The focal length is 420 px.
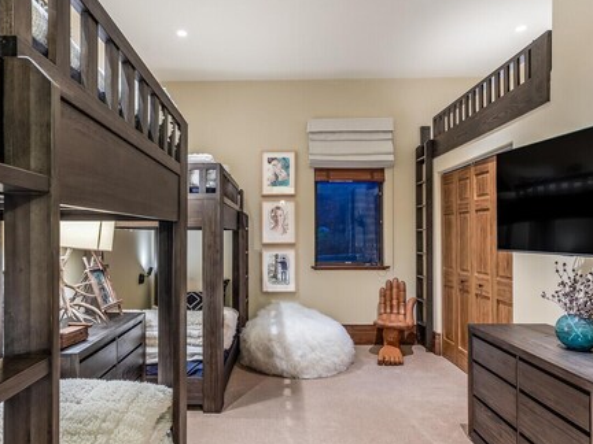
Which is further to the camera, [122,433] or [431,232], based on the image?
[431,232]

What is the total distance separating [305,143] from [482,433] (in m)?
3.52

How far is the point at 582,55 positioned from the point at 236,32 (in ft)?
8.73

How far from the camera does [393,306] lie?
4431 mm

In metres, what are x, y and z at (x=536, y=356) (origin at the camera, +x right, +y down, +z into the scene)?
(1.09, 0.62, 2.00)

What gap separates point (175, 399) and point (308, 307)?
3.33m

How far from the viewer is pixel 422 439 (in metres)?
2.60

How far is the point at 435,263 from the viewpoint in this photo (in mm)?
4715

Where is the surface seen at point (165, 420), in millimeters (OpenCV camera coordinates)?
(-514, 777, 1595)

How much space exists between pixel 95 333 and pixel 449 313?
3.44m

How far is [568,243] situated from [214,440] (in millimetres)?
2288

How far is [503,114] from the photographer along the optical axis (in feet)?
11.1

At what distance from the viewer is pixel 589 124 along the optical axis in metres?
2.49

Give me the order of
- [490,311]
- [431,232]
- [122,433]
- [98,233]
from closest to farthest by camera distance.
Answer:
[122,433] < [98,233] < [490,311] < [431,232]

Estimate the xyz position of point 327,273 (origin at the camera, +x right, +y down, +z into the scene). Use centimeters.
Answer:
(35, 62, 503)

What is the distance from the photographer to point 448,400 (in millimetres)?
3243

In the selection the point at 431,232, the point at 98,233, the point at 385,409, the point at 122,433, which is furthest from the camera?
the point at 431,232

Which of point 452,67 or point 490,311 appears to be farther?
point 452,67

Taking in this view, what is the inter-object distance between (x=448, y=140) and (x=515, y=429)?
2951 millimetres

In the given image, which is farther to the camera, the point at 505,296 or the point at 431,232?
the point at 431,232

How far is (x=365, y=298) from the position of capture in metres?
5.01

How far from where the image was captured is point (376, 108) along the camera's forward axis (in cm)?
512

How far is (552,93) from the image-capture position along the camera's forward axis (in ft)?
9.20
